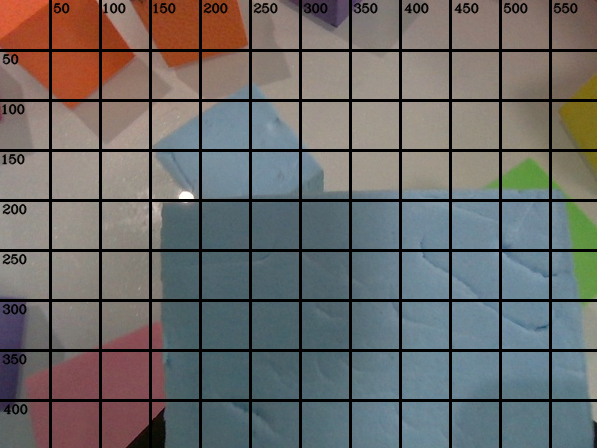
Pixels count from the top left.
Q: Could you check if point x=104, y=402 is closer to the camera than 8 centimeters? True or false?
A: false
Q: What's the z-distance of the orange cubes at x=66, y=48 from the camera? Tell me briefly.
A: Somewhere near 22.5 centimeters.
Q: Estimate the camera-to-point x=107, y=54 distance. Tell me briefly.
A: The depth is 24.9 centimeters.
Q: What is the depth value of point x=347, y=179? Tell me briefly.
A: Its depth is about 23.1 centimeters.
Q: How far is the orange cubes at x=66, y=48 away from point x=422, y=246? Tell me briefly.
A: Estimated: 25.8 centimeters.
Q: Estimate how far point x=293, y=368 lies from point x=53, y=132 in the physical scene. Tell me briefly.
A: Roughly 27.7 centimeters.
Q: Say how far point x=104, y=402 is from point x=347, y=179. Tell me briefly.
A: Roughly 16.9 centimeters.
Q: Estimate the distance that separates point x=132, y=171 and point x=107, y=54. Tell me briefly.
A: I get 8.2 centimeters.
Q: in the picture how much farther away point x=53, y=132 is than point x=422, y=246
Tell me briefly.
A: Something like 19.9 centimeters.
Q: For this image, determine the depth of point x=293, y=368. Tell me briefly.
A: Roughly 5.6 centimeters from the viewpoint.
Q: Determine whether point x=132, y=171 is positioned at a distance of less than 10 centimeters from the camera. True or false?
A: false
